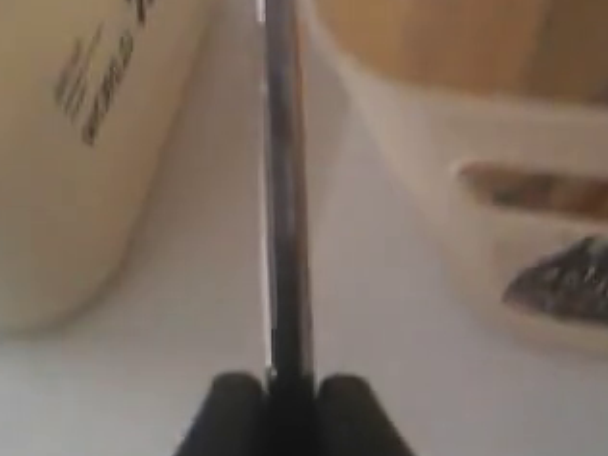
Operator: Estimate depth: pixel (564, 368). Use millimetres.
Robot: Estimated at 333 millimetres.
Operator: What is the distance between the camera and pixel (370, 106), in millimetres?
Robot: Depth: 238 millimetres.
Operator: Looking at this photo, what's the depth of pixel (368, 18), in millimetres?
Robot: About 287 millimetres from the camera.
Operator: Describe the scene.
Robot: Two pale objects, one on the left with dark lettering and one on the right with a dark patch, stand out against a plain light surface. A dark, shiny vertical bar runs between them down the middle, meeting dark gripper parts at the bottom. The whole view is blurry.
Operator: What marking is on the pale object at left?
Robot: It has dark, script-like lettering that is too blurry to read clearly.
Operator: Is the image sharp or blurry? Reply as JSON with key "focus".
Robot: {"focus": "blurry"}
Operator: How far is the point seen at (45, 158) from where the picture was taken, in millimetres?
Robot: About 354 millimetres.
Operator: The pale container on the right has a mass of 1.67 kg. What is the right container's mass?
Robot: 1.67 kg
